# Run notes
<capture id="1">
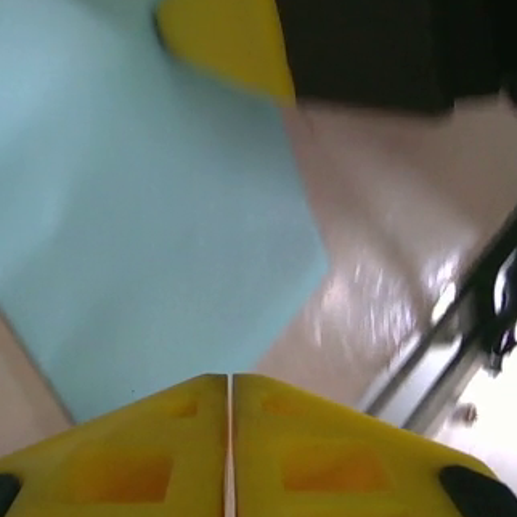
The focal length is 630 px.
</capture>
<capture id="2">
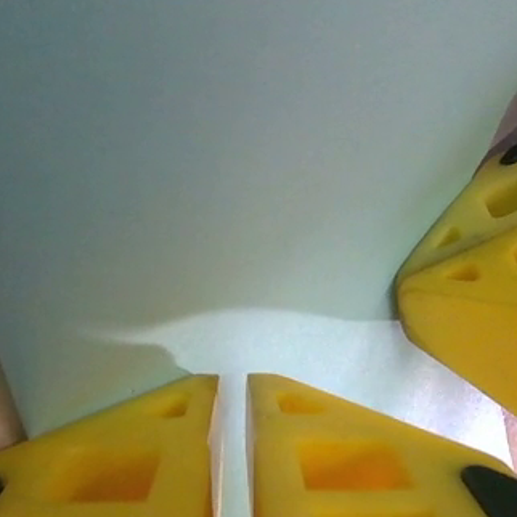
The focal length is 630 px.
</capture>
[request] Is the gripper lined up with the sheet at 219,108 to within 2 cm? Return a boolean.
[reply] False
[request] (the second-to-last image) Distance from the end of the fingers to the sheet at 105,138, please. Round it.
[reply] It's 8 cm.
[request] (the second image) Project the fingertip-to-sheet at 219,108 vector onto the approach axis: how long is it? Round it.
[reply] 1 cm from the fingertips.
